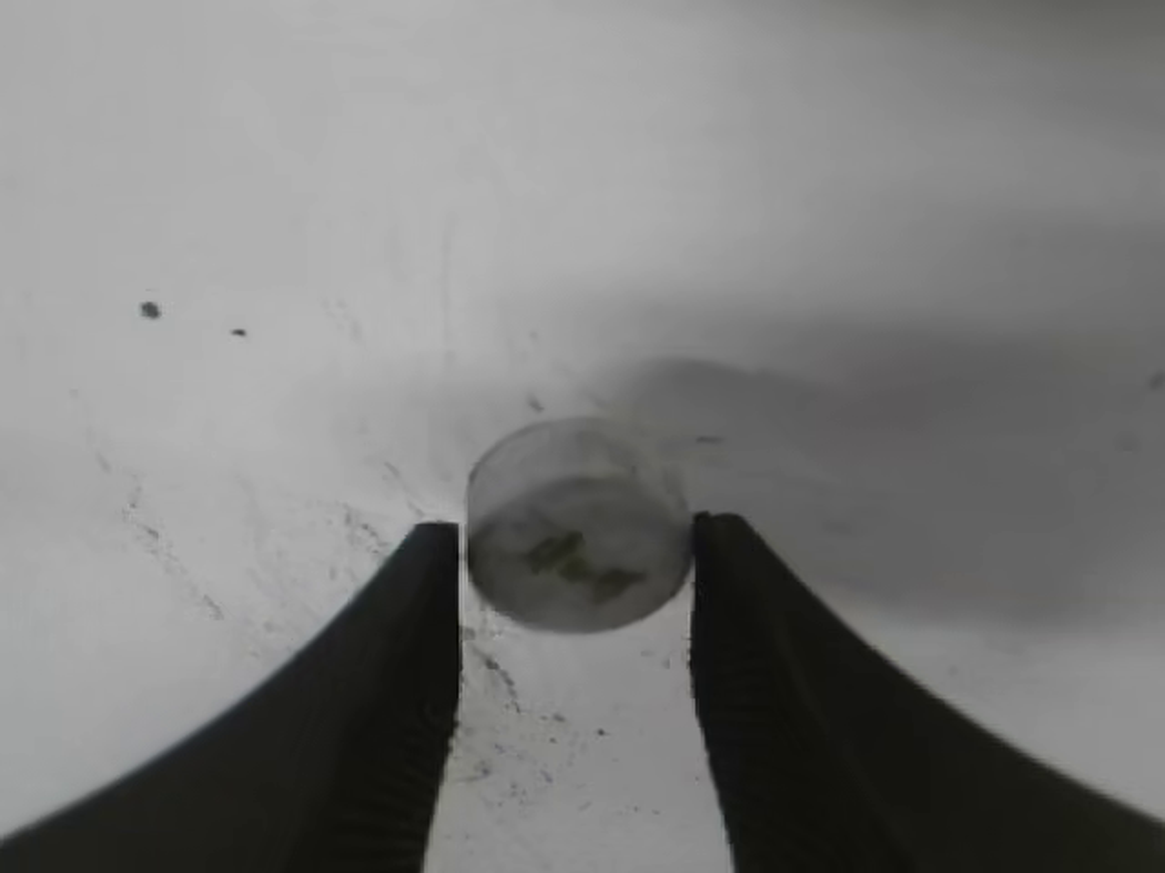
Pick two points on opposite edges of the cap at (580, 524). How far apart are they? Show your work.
Actual span ≈ 2.9 cm
Edge pixels: (466, 524), (690, 524)
Apparent span = 690 − 466 = 224 px
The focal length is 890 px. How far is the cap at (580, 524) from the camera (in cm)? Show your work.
Distance from the camera = focal length × actual span / apparent span = 890 × 2.9 / 224 = 11.5 cm
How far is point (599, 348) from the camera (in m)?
0.128
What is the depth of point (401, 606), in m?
0.093
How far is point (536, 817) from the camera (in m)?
0.184
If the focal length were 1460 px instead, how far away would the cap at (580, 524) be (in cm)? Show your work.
Distance from the camera = focal length × actual span / apparent span = 1460 × 2.9 / 224 = 18.9 cm
